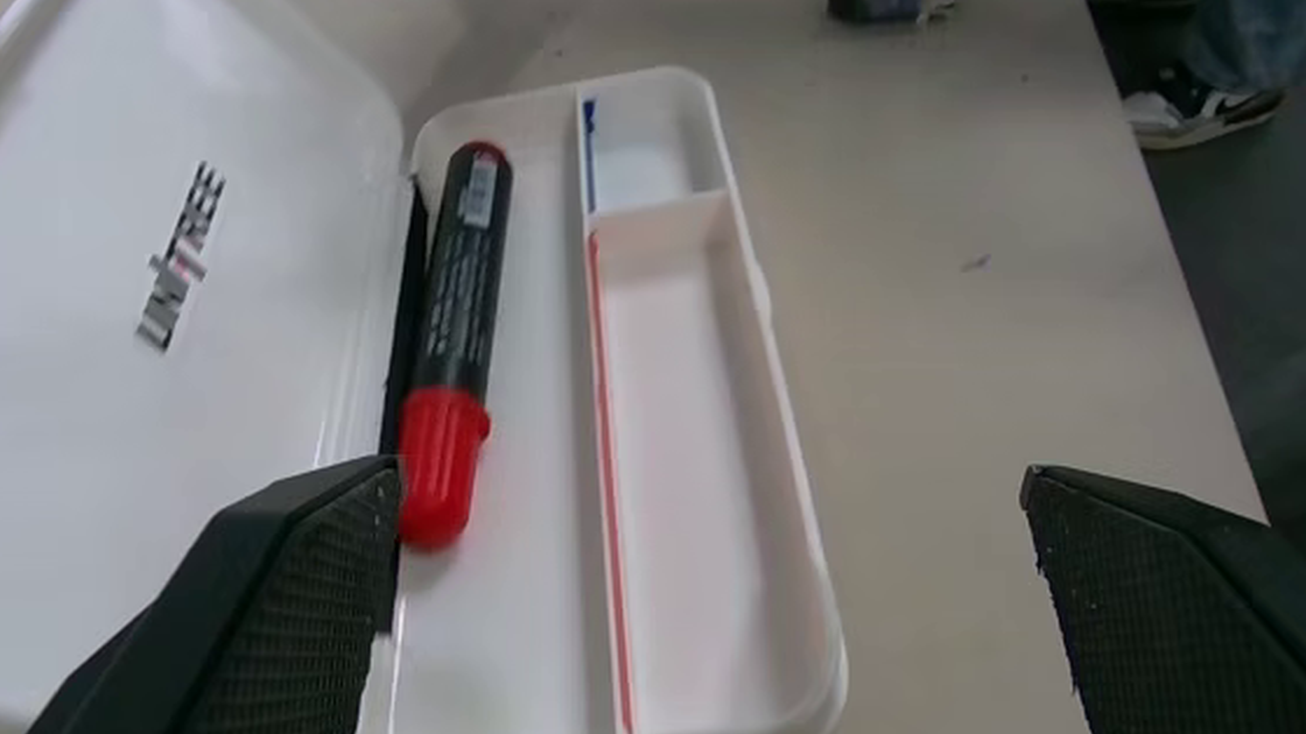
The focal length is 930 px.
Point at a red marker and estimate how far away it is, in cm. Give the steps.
Pixel: (446, 420)
Opposite edges: (419, 342), (491, 349)
Size in pixels = sqrt((491 - 419)^2 + (349 - 342)^2) = 72 px
True size ≈ 1.6 cm
Depth = focal length * true size / size in pixels = 930 * 1.6 / 72 = 20.7 cm
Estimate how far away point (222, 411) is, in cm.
17.6
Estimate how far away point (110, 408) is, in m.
0.156
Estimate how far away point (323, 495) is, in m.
0.086
